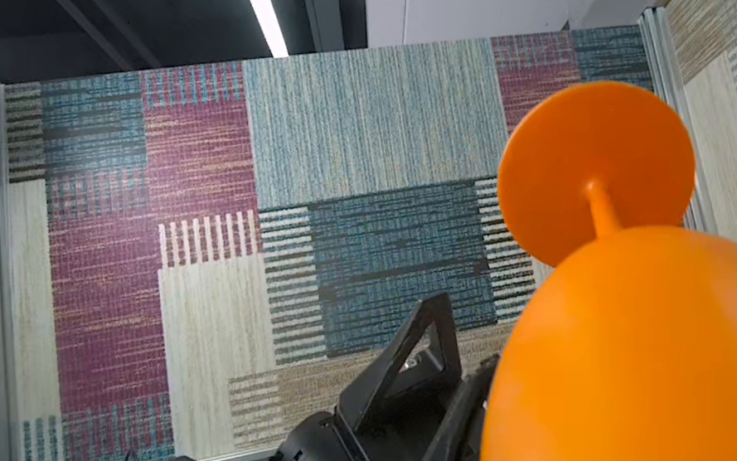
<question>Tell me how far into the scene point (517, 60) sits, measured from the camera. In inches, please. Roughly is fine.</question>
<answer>Roughly 35 inches from the viewpoint.</answer>
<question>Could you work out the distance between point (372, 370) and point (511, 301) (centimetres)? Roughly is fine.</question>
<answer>Roughly 59 centimetres.</answer>
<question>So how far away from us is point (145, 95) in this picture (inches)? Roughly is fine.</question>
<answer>Point (145, 95) sits about 35 inches away.</answer>
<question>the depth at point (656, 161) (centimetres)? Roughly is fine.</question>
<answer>I'd say 16 centimetres.</answer>
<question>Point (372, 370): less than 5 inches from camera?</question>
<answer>no</answer>
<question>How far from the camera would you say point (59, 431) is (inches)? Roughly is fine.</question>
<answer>Estimated at 32 inches.</answer>
